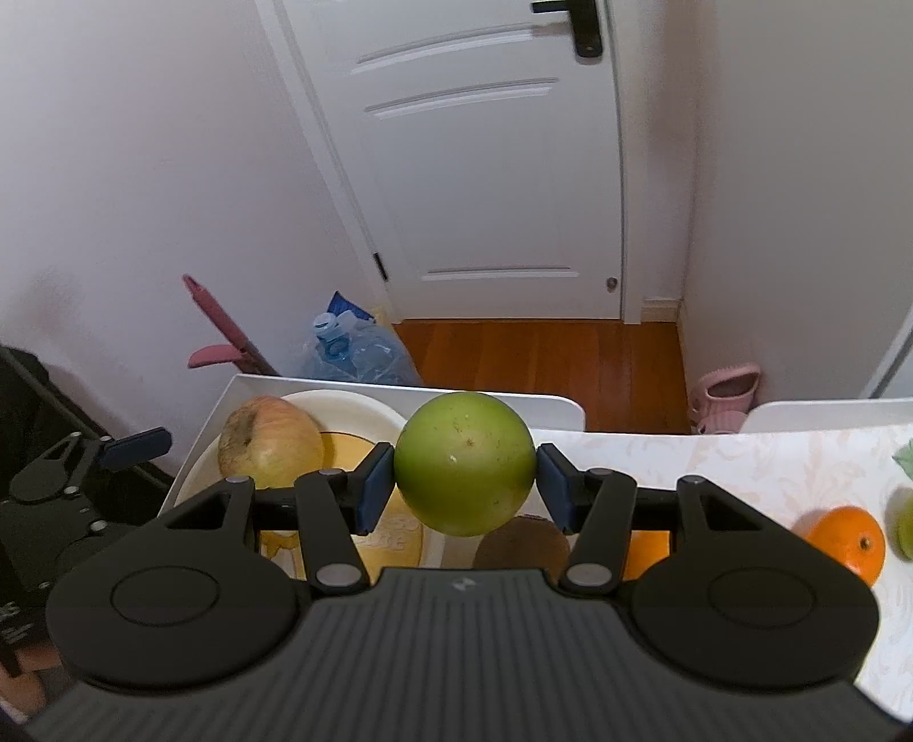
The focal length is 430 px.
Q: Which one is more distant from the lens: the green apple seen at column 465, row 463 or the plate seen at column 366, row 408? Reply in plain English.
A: For the green apple seen at column 465, row 463 versus the plate seen at column 366, row 408, the deeper object is the plate.
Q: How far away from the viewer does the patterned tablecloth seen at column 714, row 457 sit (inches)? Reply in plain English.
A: From the lens, the patterned tablecloth seen at column 714, row 457 is about 9.0 inches away.
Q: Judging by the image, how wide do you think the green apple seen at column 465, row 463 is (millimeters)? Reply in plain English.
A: Edge to edge, the green apple seen at column 465, row 463 spans 45 millimeters.
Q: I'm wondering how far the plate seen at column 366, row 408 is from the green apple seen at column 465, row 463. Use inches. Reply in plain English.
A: Measured in 3D, the distance from the green apple seen at column 465, row 463 to the plate seen at column 366, row 408 is 6.7 inches.
